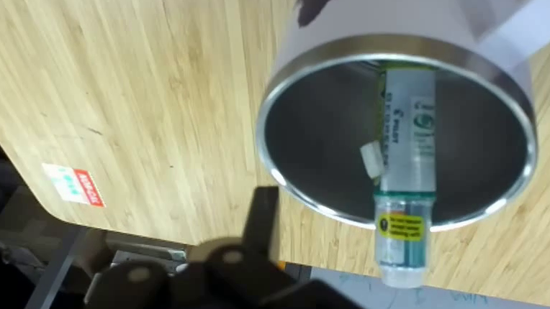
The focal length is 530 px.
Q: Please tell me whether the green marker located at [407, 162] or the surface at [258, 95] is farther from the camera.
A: surface at [258, 95]
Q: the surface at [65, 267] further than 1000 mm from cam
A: yes
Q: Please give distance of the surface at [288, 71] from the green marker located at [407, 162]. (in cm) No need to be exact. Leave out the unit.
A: 6
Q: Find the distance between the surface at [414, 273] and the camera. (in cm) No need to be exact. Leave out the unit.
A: 17
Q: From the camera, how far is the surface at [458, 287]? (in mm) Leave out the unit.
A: 427
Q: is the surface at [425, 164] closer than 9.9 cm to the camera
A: no
